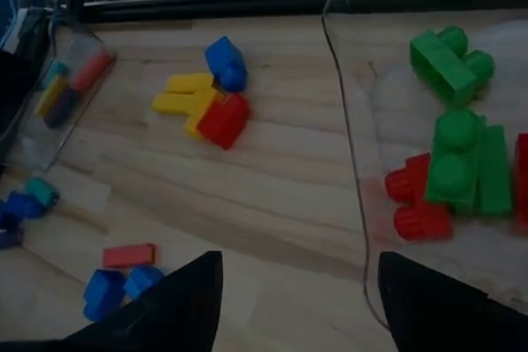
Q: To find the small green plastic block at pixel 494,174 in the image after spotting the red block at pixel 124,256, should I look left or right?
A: right
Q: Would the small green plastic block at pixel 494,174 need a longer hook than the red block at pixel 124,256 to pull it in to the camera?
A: no
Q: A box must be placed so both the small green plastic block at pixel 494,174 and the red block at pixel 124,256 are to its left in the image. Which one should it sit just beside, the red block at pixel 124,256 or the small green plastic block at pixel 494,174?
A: the small green plastic block
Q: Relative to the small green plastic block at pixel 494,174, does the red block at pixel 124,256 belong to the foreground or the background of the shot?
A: the background
